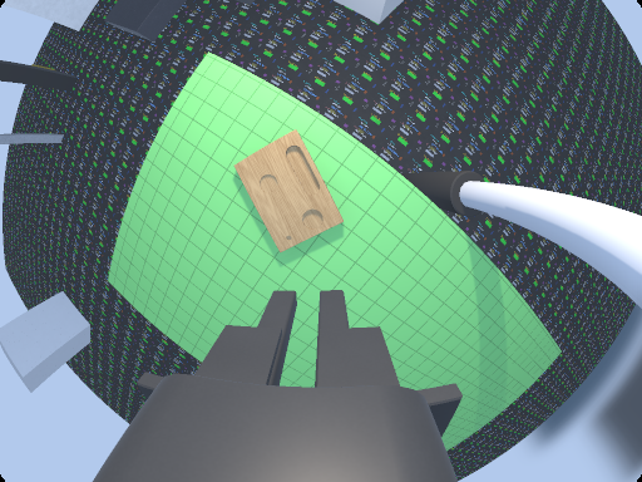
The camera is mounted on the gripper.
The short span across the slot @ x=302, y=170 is 2.9 centimetres.
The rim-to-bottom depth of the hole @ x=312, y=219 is 0.7 centimetres.
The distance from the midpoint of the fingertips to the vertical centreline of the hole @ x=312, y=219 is 2.8 centimetres.
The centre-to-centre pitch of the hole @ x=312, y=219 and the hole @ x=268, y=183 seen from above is 10.2 centimetres.
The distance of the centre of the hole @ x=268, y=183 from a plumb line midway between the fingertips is 11.9 centimetres.
